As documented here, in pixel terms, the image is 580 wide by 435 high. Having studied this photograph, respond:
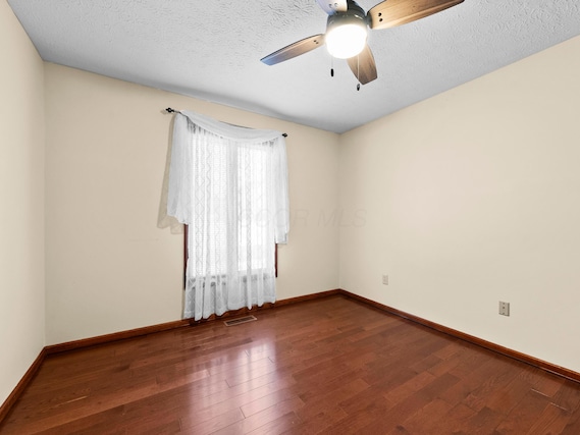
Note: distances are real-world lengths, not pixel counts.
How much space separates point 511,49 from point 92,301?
4.11 meters

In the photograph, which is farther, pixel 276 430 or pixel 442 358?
pixel 442 358

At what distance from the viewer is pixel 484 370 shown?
73.8 inches

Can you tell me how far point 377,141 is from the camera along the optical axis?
10.9 ft

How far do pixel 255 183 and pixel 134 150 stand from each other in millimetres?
1284

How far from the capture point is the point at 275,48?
1967 millimetres

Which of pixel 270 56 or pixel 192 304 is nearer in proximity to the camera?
pixel 270 56

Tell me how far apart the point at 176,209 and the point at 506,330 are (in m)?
3.25

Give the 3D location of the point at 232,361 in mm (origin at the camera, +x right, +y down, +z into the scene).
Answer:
(-464, 1191, 2106)

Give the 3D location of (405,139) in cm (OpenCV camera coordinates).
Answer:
(140, -94, 296)

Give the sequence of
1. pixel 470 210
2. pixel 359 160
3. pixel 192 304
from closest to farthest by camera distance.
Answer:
1. pixel 470 210
2. pixel 192 304
3. pixel 359 160

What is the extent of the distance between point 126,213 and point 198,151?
935mm

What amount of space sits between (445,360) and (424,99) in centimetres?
262

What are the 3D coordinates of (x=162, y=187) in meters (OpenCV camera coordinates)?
(-1.31, -0.31, 2.67)

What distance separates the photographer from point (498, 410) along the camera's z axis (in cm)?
148

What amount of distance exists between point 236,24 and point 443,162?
89.3 inches

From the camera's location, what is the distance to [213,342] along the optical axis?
2.42 meters

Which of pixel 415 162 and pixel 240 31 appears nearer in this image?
pixel 240 31

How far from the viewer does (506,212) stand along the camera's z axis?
209 centimetres

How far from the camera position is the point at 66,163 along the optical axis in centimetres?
228

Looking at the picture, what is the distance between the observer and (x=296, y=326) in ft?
9.00

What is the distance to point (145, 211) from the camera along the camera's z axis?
2.60 meters

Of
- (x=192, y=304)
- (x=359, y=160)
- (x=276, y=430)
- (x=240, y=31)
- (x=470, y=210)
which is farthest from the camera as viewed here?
(x=359, y=160)
